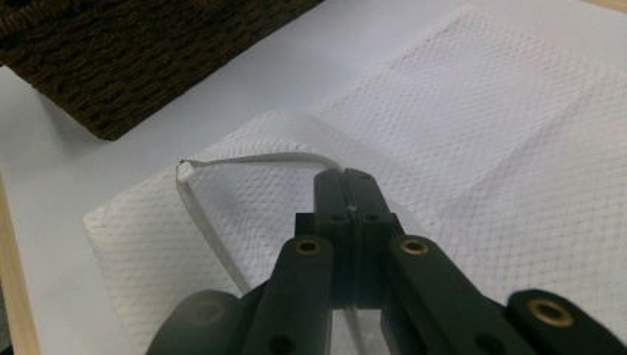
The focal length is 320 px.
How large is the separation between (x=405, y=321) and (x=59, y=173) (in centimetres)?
34.6

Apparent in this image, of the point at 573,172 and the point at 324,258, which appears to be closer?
the point at 324,258

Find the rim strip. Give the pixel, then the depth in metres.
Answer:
(222, 244), 0.212 metres

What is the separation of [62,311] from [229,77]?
239 mm

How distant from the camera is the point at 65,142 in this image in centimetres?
31.8

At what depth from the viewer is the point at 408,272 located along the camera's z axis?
0.208ft

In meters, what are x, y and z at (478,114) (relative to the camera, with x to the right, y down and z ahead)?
(0.126, -0.048, 0.242)

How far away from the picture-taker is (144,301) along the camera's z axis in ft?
0.642

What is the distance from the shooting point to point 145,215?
0.214 meters

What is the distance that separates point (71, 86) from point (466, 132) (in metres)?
0.312

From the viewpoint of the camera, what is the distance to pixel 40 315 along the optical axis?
226 millimetres

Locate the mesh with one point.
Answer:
(479,148)

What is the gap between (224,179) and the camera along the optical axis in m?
0.226

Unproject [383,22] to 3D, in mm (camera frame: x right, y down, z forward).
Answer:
(72, -157, 323)

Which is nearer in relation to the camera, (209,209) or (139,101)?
(209,209)

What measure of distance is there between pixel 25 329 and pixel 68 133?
0.187 meters

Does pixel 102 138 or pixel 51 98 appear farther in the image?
pixel 102 138

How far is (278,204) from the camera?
0.749 ft

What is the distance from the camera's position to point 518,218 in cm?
19.7
